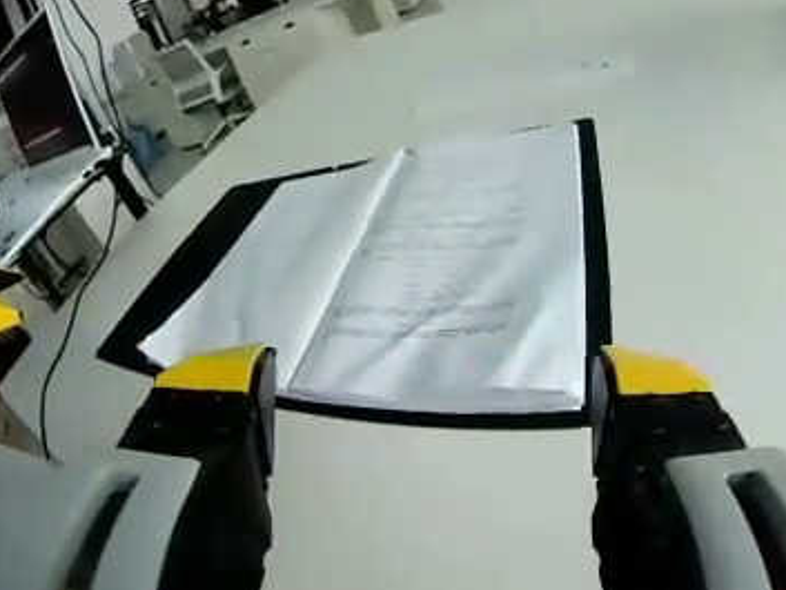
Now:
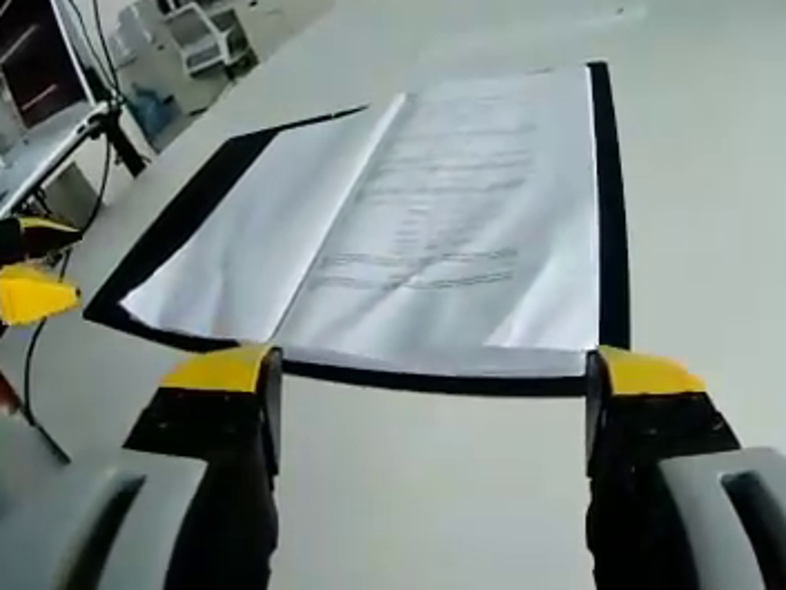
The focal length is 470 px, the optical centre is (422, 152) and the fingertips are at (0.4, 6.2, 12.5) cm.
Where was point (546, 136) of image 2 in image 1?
[538, 195]
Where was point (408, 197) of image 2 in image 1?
[412, 252]
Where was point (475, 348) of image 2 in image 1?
[478, 389]
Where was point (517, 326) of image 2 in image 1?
[515, 369]
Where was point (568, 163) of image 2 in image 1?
[558, 220]
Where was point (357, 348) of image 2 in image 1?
[370, 390]
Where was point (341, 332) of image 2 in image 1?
[355, 377]
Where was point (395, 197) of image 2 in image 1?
[399, 252]
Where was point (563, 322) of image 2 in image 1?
[556, 365]
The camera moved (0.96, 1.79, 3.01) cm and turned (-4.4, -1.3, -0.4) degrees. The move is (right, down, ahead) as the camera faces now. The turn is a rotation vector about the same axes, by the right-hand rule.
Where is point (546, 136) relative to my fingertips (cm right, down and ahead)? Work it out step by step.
Same point in image 1: (538, 195)
Lens distortion: small
With the camera's turn undone = (538, 195) rotated by (4.4, 1.3, 0.4) degrees = (549, 160)
Disparity in y = 160 − 136 = 24 px
Pixels from centre = 160 − 152 = 8 px
Depth = (focal length × move down − pixels from centre × move ahead) ÷ disparity = (470 × 1.79 − 8 × 3.01) ÷ 24 = (841.3 − 24.08) ÷ 24 = 817.22 ÷ 24 = 34.1 cm
Right of the camera ≈ 9.2 cm
Down from the camera ≈ -1.1 cm
From the fingertips = (right, down, depth) − fingertips = (9.2, -1.1, 34.1) − (0.4, 6.2, 12.5) = (8.8, -7.3, 21.6) cm
Between the fingers? no
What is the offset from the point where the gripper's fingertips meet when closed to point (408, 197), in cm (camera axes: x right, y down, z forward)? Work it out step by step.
Same point in image 1: (412, 252)
Lens distortion: too large to triangulate
Estimated depth ≈ 33.1 cm
Right of the camera = (x − centre x) × depth ÷ focal length = (408 − 422) × 33.1 ÷ 470 = -1.0 cm
Down from the camera = (y − centre y) × depth ÷ focal length = (197 − 152) × 33.1 ÷ 470 = 3.2 cm
From the fingertips = (right, down, depth) − fingertips = (-1.0, 3.2, 33.1) − (0.4, 6.2, 12.5) = (-1.4, -3.0, 20.6) cm
Between the fingers? no
